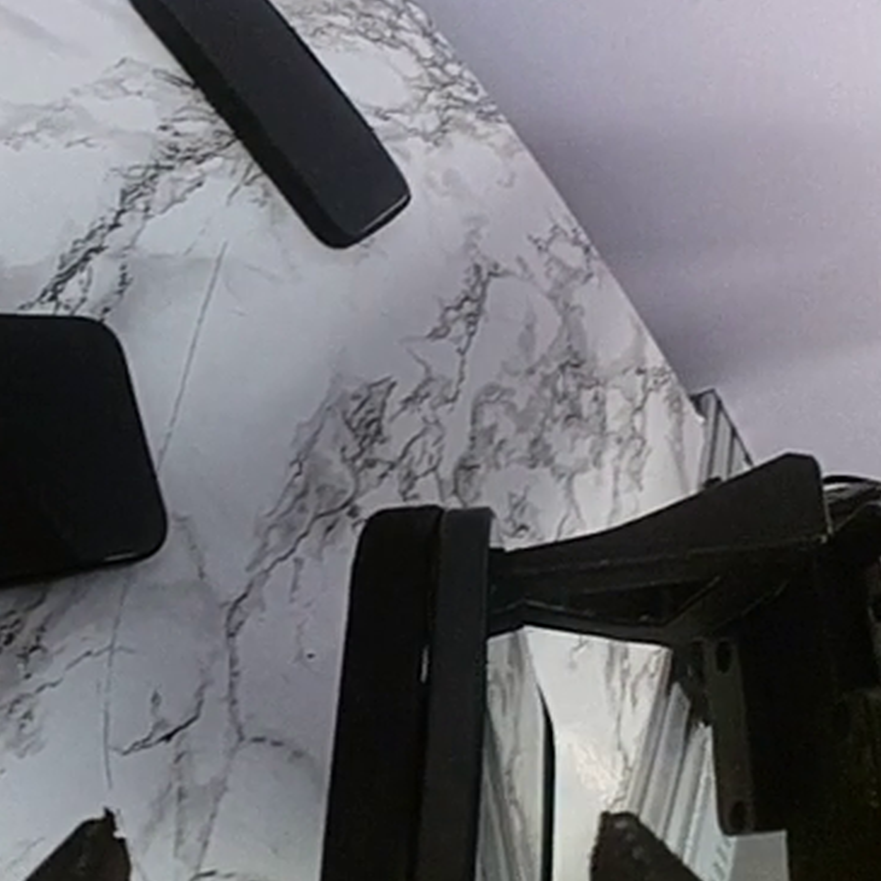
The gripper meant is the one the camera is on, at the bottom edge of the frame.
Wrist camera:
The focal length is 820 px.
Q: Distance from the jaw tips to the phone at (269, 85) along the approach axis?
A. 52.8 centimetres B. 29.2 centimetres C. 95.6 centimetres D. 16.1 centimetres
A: B. 29.2 centimetres
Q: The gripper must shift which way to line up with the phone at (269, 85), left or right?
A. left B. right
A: A. left
